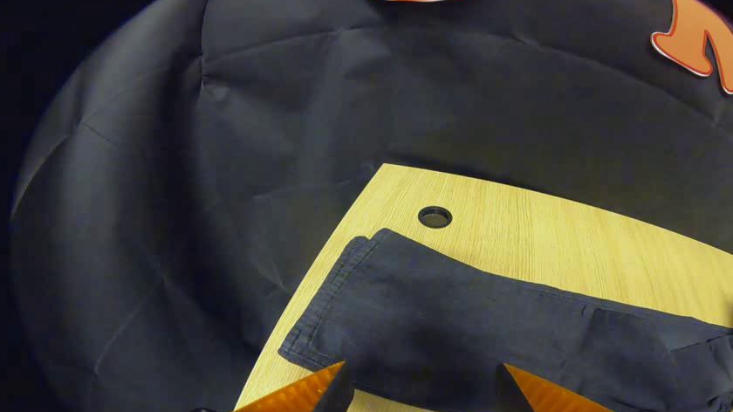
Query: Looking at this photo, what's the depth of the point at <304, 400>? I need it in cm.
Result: 8.7
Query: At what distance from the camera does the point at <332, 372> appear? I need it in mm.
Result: 114
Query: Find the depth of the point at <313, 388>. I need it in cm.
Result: 9.8
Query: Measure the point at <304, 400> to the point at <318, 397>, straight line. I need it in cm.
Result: 0.7
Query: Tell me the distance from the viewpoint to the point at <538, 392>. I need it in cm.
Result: 7.4
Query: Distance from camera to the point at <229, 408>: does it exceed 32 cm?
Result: yes
